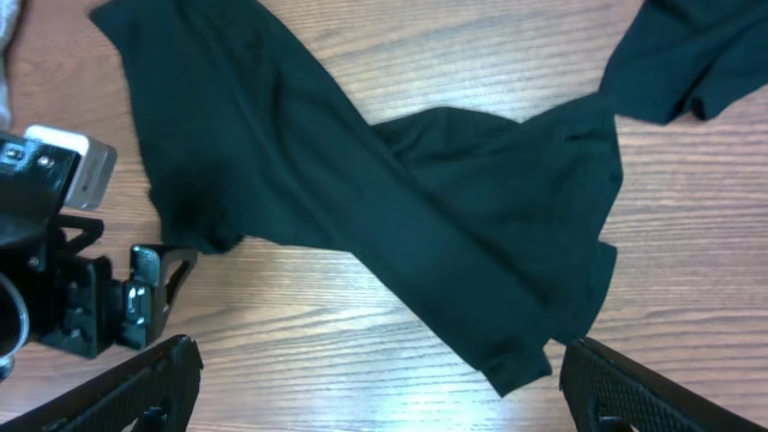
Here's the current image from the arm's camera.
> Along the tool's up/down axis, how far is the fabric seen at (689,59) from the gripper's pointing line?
Up 5.4 centimetres
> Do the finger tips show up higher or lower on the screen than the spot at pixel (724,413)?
Higher
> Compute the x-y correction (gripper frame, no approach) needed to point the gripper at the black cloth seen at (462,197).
Right 7.7 centimetres, then down 7.0 centimetres
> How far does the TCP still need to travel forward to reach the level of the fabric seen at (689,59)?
29.8 centimetres
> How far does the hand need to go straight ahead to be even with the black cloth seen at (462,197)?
27.7 centimetres
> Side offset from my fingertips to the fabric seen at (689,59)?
Right 27.2 centimetres
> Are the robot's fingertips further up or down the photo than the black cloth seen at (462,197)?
Down
